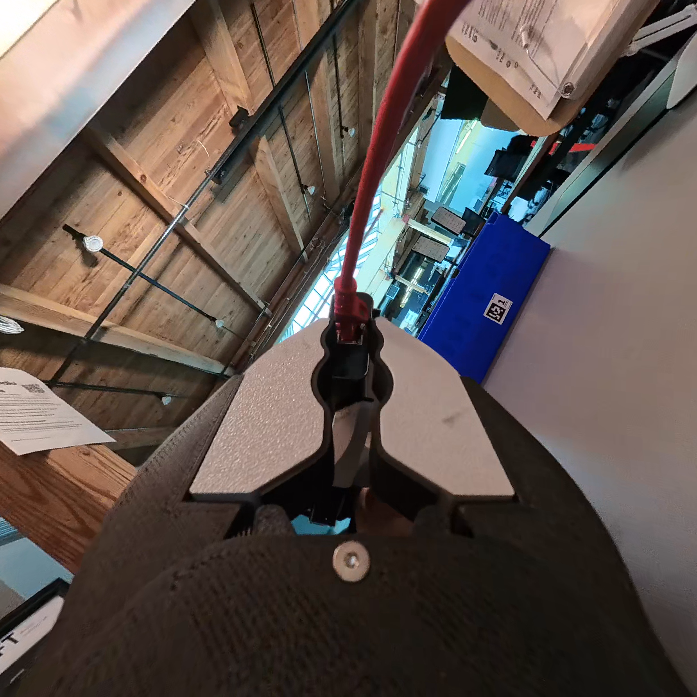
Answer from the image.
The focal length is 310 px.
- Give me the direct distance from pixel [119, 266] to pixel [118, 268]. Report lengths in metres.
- About 0.024 m apart.
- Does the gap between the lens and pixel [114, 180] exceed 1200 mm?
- Yes.
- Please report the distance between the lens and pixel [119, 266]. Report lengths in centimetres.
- Close to 294.9 cm.
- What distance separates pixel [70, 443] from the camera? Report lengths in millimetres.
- I'd estimate 858 mm.
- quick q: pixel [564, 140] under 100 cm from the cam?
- No.
